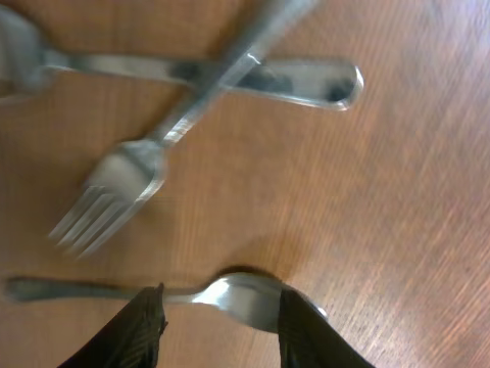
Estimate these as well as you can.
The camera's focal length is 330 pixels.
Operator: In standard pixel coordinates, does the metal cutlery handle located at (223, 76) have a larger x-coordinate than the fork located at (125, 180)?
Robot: yes
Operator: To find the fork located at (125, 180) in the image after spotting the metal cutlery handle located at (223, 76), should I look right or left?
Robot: left
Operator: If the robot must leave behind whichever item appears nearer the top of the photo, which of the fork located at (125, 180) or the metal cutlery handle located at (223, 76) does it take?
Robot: the fork
